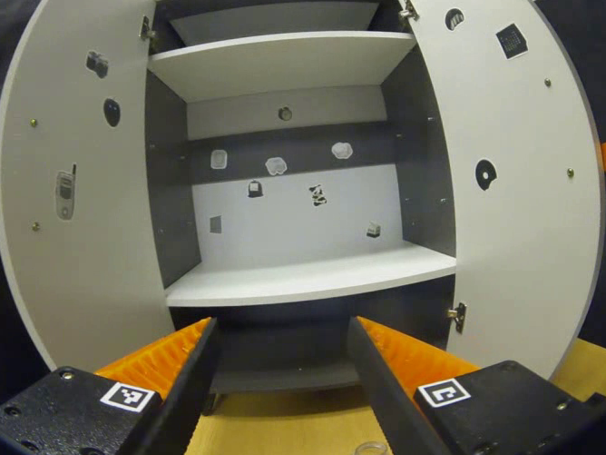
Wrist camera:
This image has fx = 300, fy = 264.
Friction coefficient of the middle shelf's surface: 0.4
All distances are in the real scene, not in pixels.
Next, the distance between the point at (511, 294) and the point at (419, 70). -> roughly 43.3 centimeters
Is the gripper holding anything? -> No, its fingers are open with nothing between them.
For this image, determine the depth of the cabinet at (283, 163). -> roughly 64.3 centimeters
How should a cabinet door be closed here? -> Push it gently by its outer edge so it swings on its hinges, keeping the fingers clear of the gap.
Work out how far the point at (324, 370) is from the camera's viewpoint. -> roughly 47.6 centimeters
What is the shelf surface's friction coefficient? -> The shelf surface's friction coefficient is 0.4.
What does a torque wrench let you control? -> It lets you control how much turning force is applied when tightening a bolt or nut.
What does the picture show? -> A gripper with orange and black fingers faces an open cabinet with white shelves and small picture stickers on its doors and back.
